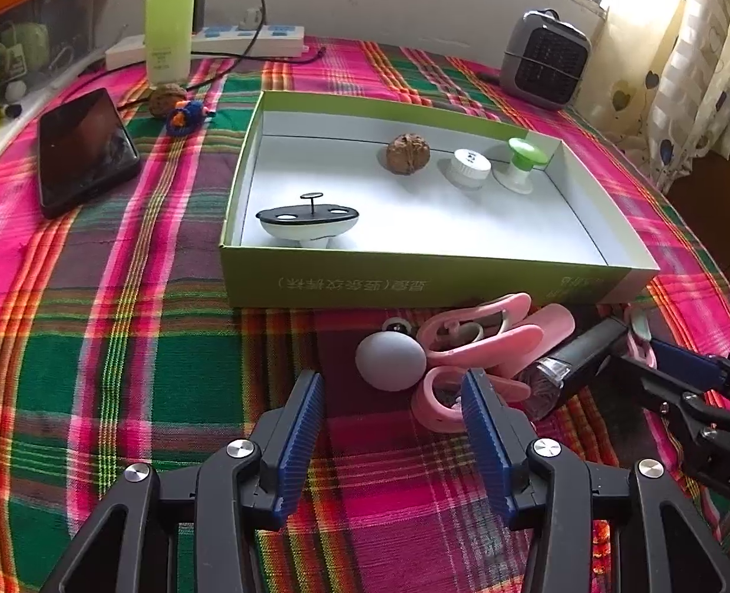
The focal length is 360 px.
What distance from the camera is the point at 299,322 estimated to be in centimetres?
15.0

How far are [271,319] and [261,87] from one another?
243 millimetres

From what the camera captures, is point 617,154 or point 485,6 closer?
point 617,154

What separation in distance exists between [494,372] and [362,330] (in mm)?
57

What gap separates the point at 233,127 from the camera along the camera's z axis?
0.229 metres

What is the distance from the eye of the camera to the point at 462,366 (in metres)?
0.131

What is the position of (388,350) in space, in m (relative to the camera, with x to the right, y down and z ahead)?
(0.008, 0.019, 0.125)

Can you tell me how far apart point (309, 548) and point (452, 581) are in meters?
0.051

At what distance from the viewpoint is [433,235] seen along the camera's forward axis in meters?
0.197

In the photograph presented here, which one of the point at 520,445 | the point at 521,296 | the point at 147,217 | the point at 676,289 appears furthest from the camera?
the point at 676,289

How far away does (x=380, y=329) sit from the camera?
0.509ft

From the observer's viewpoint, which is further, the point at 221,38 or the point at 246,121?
the point at 221,38

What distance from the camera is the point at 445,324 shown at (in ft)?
0.464

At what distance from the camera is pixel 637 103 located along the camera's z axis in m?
0.537

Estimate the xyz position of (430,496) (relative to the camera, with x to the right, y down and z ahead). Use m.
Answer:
(0.023, 0.073, 0.116)

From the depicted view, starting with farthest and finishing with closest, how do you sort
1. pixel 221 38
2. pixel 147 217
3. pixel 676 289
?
pixel 221 38 > pixel 676 289 > pixel 147 217

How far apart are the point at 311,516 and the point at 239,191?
0.137m

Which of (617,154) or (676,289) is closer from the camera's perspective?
(676,289)

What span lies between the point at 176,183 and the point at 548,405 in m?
0.227

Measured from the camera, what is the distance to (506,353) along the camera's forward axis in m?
0.129

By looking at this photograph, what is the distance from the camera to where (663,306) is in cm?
20.5

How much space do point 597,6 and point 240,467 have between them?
911mm

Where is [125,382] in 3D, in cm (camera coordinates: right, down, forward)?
(-9.5, 3.4, 11.9)
